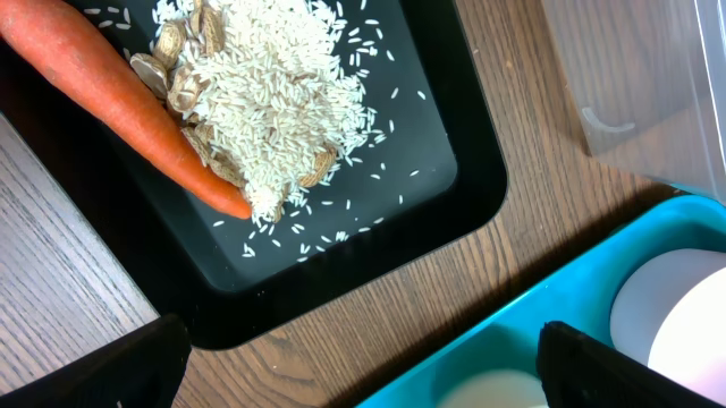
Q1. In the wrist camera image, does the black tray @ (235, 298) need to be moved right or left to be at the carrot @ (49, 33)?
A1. left

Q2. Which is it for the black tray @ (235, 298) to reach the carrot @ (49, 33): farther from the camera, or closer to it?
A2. closer

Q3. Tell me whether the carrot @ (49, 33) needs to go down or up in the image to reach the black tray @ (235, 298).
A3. down

